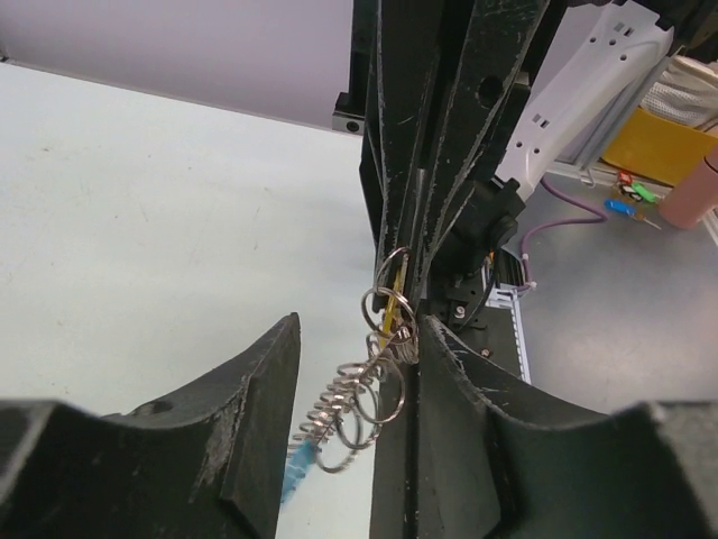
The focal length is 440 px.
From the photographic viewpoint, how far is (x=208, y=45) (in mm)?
689

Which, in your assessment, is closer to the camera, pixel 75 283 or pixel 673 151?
pixel 75 283

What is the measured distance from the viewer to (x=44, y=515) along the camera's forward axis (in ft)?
0.12

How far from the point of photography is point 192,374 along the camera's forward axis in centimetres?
41.8

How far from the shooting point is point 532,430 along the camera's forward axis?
0.171ft

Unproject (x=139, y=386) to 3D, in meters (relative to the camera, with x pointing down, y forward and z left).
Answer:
(0.105, 0.402, 0.206)

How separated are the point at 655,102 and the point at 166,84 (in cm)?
81.2

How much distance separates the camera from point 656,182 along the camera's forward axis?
0.79 meters

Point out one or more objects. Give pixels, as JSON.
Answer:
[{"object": "keys", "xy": [365, 387]}, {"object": "keyring", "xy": [389, 281]}]

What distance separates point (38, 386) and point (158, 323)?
0.11 metres

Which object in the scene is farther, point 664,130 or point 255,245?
point 664,130

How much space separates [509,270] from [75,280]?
1.684 feet

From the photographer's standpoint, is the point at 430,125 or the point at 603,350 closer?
the point at 430,125

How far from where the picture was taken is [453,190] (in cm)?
14.8

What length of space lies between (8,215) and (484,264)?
1.857 feet

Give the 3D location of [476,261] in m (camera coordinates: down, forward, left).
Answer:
(-0.014, 0.527, -0.136)

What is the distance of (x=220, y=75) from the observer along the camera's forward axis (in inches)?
28.56

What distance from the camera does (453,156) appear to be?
0.471 feet
